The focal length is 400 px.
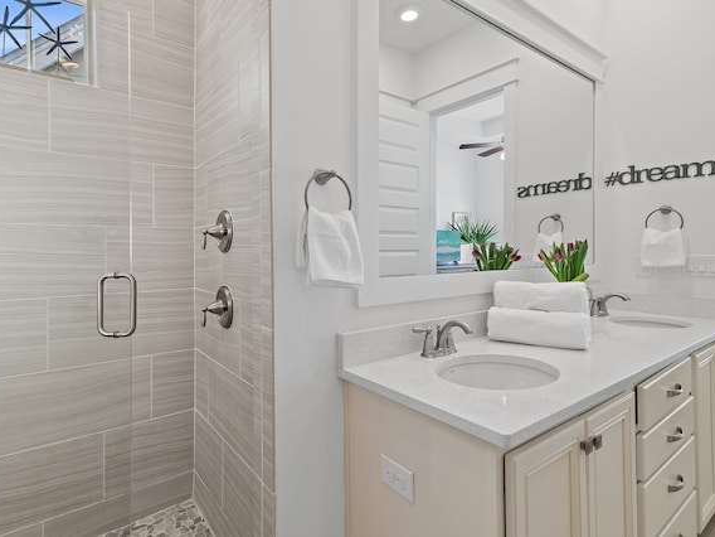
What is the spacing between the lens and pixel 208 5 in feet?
5.46

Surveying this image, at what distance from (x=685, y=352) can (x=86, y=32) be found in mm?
2506

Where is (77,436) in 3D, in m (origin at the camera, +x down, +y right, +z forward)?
(0.62, -1.04, 1.47)

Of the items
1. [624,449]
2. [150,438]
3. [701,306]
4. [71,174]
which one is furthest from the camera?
[701,306]

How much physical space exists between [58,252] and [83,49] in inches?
30.8

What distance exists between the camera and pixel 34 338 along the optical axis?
4.45ft

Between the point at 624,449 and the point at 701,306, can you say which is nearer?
the point at 624,449

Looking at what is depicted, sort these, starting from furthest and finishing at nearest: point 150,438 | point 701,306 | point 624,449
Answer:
1. point 701,306
2. point 150,438
3. point 624,449

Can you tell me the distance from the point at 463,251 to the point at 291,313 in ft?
2.72

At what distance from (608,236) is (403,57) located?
69.3 inches

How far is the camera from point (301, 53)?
1169 millimetres

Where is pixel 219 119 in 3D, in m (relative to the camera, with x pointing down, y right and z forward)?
(-0.58, -0.54, 1.55)

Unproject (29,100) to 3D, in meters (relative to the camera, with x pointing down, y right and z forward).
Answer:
(-0.57, -1.11, 1.34)

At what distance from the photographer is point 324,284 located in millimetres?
1093

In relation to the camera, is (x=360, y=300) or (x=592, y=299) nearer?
(x=360, y=300)

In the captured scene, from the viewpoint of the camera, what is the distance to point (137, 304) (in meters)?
1.70

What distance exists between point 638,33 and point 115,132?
2.74 meters

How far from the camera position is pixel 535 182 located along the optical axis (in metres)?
2.02

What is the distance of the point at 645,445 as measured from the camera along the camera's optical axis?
125 centimetres

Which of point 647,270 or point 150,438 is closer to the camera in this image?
point 150,438

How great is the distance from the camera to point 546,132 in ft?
6.85

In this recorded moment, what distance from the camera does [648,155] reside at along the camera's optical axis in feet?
7.42

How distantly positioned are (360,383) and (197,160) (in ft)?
4.23
